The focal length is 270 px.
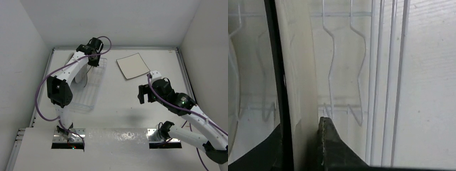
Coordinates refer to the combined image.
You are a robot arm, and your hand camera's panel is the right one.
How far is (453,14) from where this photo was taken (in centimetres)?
29.3

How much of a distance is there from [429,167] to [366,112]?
4.36 inches

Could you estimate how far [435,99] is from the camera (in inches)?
12.67

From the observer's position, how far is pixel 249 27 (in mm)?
306

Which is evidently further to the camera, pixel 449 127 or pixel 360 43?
pixel 449 127

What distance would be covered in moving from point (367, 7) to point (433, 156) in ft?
0.661

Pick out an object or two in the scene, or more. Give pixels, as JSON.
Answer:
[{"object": "wire dividers", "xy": [340, 50]}, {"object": "thin dark-edged plate", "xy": [273, 50]}]

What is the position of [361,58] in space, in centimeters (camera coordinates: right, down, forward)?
(2.2, -3.1, 31.1)

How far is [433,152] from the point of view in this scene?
0.343 metres

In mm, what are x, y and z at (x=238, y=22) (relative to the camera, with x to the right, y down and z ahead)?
(-122, -75, 305)

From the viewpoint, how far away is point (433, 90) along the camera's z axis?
0.319 meters

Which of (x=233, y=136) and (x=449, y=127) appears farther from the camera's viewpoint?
(x=449, y=127)

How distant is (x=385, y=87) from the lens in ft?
1.052

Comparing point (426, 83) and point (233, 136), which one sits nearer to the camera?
point (233, 136)

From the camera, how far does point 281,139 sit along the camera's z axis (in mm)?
104

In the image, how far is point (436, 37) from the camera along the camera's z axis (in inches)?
11.83

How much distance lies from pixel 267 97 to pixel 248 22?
95mm

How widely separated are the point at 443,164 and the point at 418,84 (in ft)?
0.373
